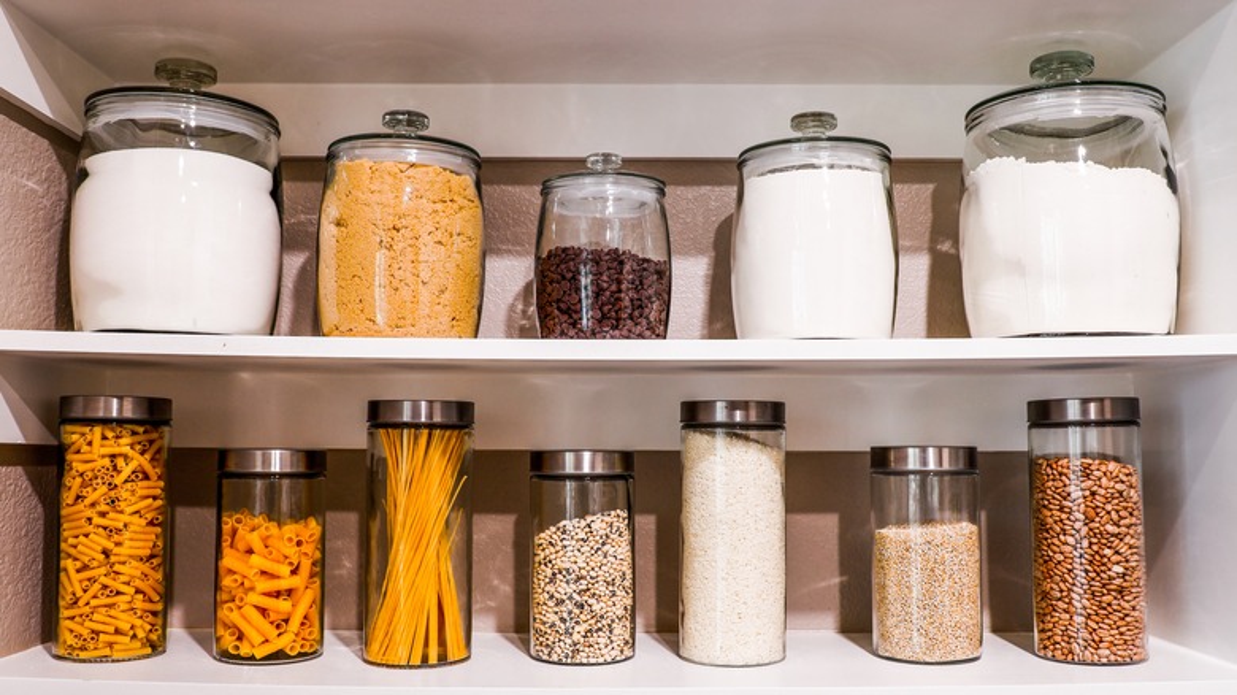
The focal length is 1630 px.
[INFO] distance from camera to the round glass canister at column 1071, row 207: 1.59 m
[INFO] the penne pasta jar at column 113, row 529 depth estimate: 1.59 m
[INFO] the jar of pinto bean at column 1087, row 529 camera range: 1.60 m
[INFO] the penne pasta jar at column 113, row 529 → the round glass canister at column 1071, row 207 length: 0.98 m
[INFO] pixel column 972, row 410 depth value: 1.80 m
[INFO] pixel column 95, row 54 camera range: 1.76 m
